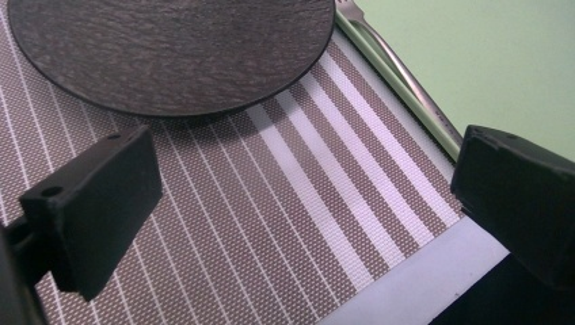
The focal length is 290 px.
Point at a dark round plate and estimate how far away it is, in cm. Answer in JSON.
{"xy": [170, 54], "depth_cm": 19.4}
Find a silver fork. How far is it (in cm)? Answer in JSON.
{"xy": [410, 79], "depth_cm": 21.3}
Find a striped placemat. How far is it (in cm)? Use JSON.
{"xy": [284, 224], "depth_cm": 16.4}
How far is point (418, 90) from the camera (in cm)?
21.0
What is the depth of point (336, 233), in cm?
16.5
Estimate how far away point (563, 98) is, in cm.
22.9
